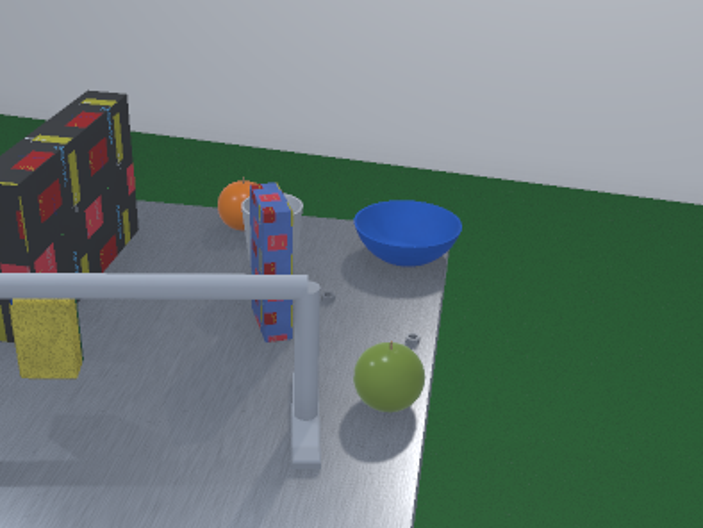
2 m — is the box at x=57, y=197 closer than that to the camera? yes
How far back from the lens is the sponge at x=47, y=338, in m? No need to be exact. 1.0 m
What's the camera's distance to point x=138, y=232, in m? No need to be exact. 1.4 m
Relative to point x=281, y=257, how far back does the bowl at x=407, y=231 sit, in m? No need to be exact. 0.3 m
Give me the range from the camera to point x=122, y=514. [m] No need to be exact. 0.9 m
